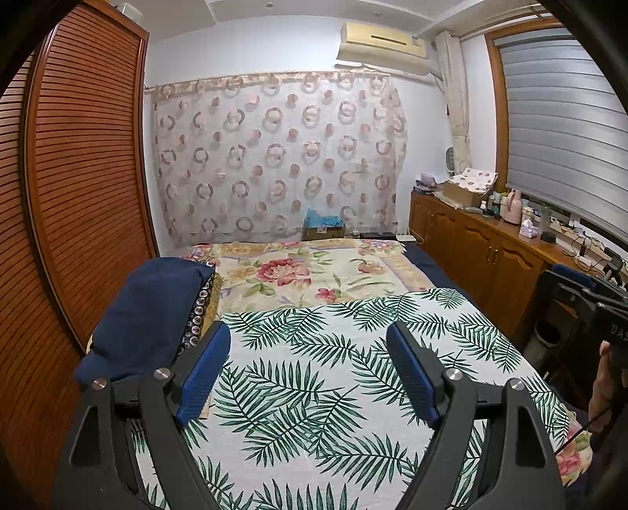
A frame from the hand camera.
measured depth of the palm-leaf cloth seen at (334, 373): 35 cm
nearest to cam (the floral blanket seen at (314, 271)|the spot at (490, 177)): the floral blanket seen at (314, 271)
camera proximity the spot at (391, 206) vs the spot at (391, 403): the spot at (391, 403)
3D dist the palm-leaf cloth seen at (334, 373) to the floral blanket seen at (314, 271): 89 cm
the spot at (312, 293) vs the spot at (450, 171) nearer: the spot at (312, 293)
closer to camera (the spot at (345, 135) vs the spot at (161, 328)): the spot at (161, 328)
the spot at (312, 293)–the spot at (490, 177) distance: 180 cm
